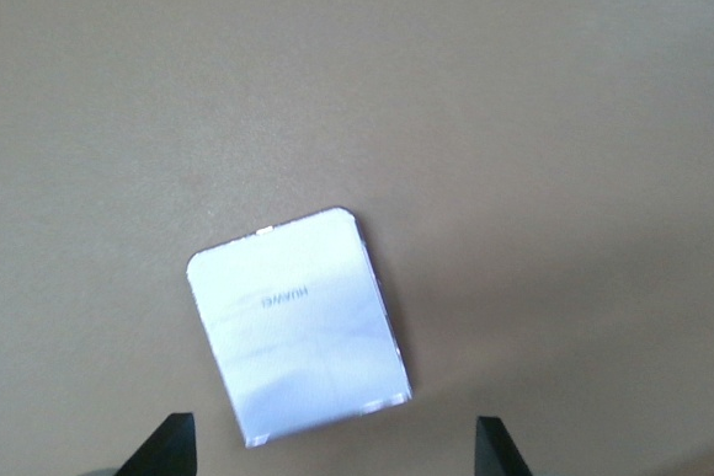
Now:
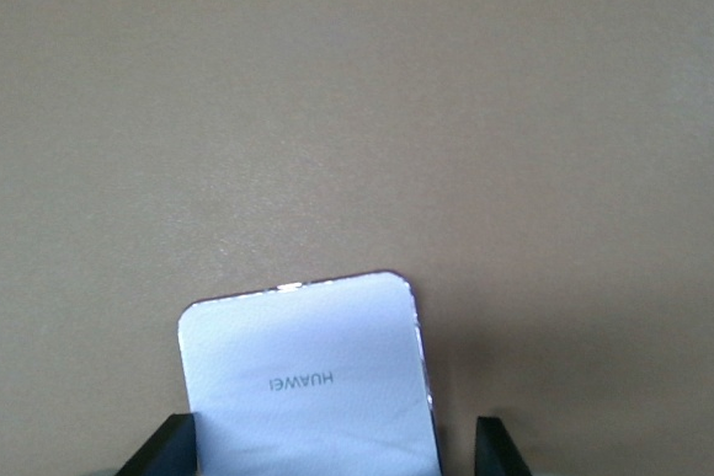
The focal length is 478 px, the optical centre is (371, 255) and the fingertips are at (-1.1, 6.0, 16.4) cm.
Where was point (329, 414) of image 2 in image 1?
[309, 317]
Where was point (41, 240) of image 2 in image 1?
[67, 226]
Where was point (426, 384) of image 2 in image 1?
[379, 287]
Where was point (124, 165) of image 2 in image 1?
[121, 157]
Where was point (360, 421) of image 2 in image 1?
[333, 320]
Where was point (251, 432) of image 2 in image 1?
[255, 339]
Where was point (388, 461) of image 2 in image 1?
[357, 344]
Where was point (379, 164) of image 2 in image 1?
[320, 128]
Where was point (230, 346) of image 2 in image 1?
[228, 280]
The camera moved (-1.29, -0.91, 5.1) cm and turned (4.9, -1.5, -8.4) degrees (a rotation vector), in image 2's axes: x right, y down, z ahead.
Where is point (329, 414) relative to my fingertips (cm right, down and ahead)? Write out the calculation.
Match in image 1: (309, 317)
Lens distortion: small
Without the rotation = (309, 317) rotated by (-4.9, 1.5, 8.4) degrees = (309, 350)
Parallax in y = 350 - 414 = -64 px
Pixels from centre = 350 - 255 = 95 px
Depth = (focal length * move down - pixels from centre * move ahead) / parallax = (478 * (-0.91) - 95 * 5.1) / (-64) = (-434.98 - 484.5) / (-64) = -919.48 / (-64) = 14.4 cm
Right of the camera = (x - centre x) * depth / focal length = (329 - 371) * 14.4 / 478 = -1.3 cm
Down from the camera = (y - centre y) * depth / focal length = (414 - 255) * 14.4 / 478 = 4.8 cm
Offset = (right, down, depth) - fingertips = (-1.3, 4.8, 14.4) - (-1.1, 6.0, 16.4) = (-0.2, -1.2, -2.0) cm
If I closed now, would that point be between the fingertips? maybe
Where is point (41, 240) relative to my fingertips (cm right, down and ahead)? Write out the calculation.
Match in image 1: (67, 226)
Lens distortion: small
Without the rotation = (67, 226) rotated by (-4.9, 1.5, 8.4) degrees = (90, 225)
Parallax in x = 90 - 41 = 49 px
Pixels from centre = 90 - 371 = -281 px
Depth = (focal length * move right - pixels from centre * move ahead) / parallax = (478 * (-1.29) - (-281) * 5.1) / 49 = (-616.62 - (-1433.1)) / 49 = 816.48 / 49 = 16.7 cm
Right of the camera = (x - centre x) * depth / focal length = (41 - 371) * 16.7 / 478 = -11.5 cm
Down from the camera = (y - centre y) * depth / focal length = (240 - 255) * 16.7 / 478 = -0.5 cm
Offset = (right, down, depth) - fingertips = (-11.5, -0.5, 16.7) - (-1.1, 6.0, 16.4) = (-10.4, -6.5, 0.3) cm
If I closed now, would that point be between the fingertips? no
